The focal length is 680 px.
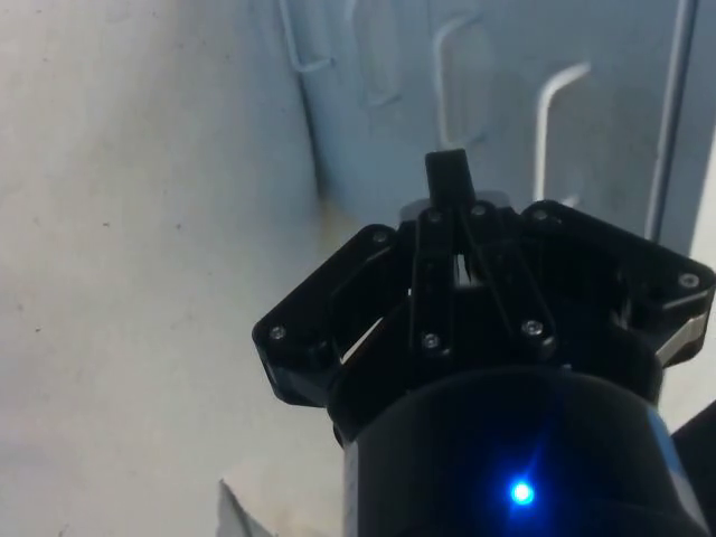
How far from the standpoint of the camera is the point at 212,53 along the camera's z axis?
483mm

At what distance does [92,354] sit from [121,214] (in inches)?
4.90

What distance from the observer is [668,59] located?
0.825 feet

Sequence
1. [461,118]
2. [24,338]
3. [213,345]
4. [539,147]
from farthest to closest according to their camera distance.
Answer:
[213,345] > [24,338] > [461,118] > [539,147]

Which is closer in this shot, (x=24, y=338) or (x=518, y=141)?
(x=518, y=141)

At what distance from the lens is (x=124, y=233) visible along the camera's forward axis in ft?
1.694

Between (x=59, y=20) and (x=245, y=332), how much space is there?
0.306m

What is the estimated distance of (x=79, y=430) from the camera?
585 millimetres

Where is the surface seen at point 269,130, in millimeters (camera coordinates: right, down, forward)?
(-72, -118, 537)

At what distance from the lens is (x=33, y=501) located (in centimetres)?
59.4

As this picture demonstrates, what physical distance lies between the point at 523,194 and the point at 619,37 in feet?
0.364

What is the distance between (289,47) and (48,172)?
0.185 metres

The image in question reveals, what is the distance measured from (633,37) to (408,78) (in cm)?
16.3

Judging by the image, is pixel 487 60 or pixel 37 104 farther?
pixel 37 104

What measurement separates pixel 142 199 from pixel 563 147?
1.052ft

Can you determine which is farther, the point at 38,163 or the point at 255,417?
the point at 255,417

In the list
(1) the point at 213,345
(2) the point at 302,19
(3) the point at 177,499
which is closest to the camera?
(2) the point at 302,19

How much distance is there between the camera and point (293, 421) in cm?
73.3

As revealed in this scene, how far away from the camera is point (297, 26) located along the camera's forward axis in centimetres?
48.1

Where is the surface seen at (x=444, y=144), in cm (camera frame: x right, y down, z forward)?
(4.8, -7.7, 38.5)

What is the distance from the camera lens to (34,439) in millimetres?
563

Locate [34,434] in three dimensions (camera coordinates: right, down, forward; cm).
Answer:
(-26.7, 12.6, 56.1)

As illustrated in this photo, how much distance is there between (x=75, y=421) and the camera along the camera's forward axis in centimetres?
57.8
